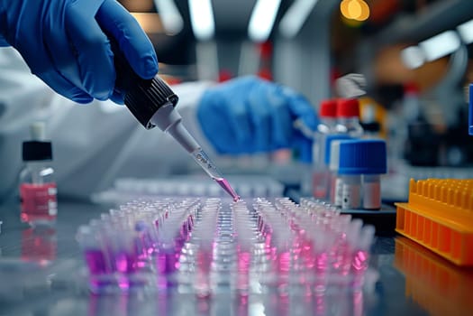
- The blue glove located at (254, 116) or the black bottle cap located at (37, 151): which one is nearer the camera?
A) the black bottle cap
B) the blue glove
- A
- How long is the small glass bottle located at (38, 180) in actual size?
A) 4.6 cm
B) 41.8 cm
C) 9.6 cm
D) 20.0 cm
- C
- The black bottle cap located at (37, 151) — how long is it?
A) 1.4 cm
B) 12.0 cm
C) 5.8 cm
D) 2.8 cm
- D
- Quick check: how far is the blue glove located at (254, 116) from the black bottle cap located at (37, 151)?
A) 9.8 cm
B) 40.9 cm
C) 20.0 cm
D) 83.3 cm
- B
- Calculate the distance from the pipette located at (161, 115) to the blue tube cap located at (362, 157).
A) 8.1 cm
B) 17.0 cm
- B
